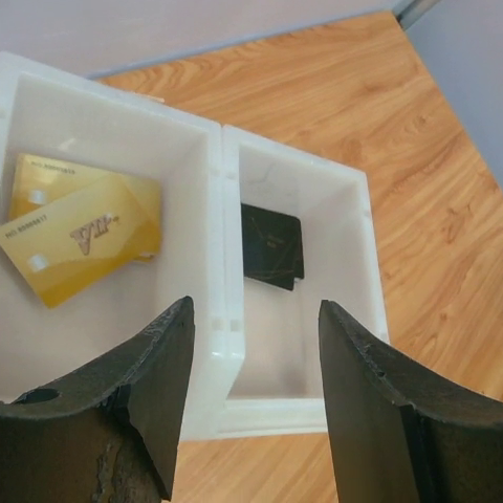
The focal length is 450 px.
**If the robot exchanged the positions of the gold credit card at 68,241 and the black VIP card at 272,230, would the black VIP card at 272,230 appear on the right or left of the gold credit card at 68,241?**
left

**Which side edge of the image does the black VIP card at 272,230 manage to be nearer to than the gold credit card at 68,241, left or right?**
right

